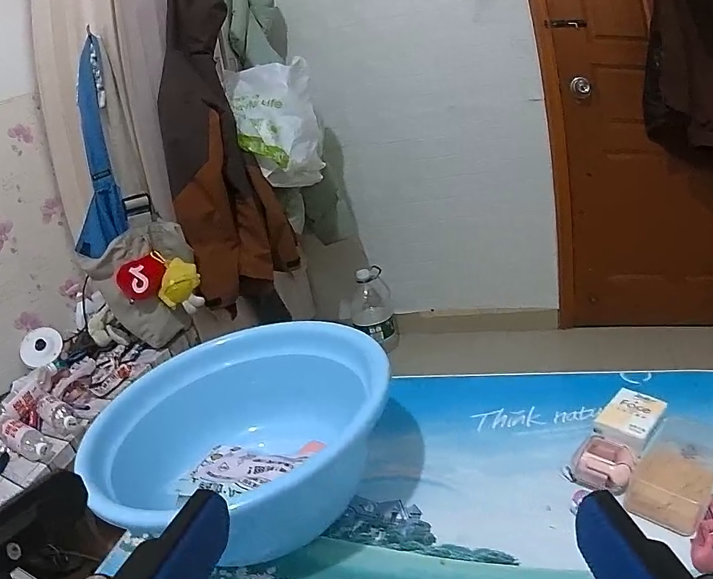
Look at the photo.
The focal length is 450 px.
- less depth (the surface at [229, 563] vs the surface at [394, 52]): the surface at [229, 563]
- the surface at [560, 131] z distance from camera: 131 centimeters
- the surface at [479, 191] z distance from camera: 150 centimeters
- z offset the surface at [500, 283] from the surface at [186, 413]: 121 centimeters
